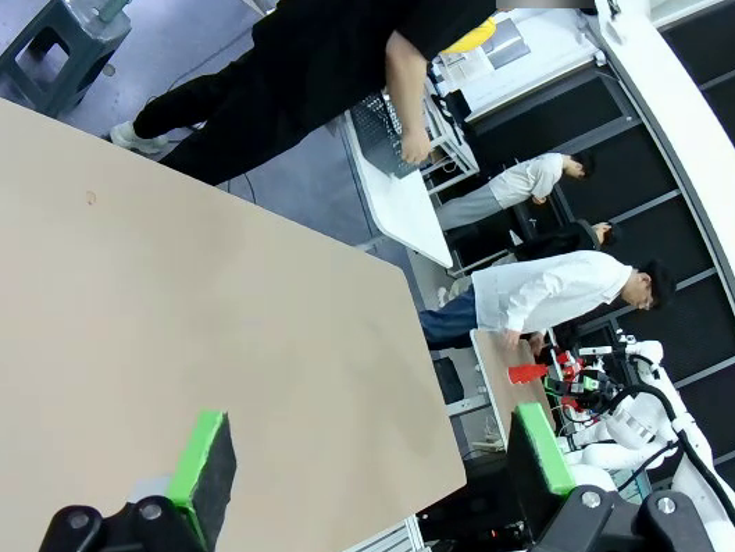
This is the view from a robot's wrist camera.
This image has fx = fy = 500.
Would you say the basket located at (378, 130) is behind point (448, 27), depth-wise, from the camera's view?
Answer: yes
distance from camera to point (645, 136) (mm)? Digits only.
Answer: 3636
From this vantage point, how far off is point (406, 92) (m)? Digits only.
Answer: 1.069
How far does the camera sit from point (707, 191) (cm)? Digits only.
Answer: 324.0
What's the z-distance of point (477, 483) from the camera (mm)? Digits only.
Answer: 2057
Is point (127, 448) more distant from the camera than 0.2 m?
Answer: yes
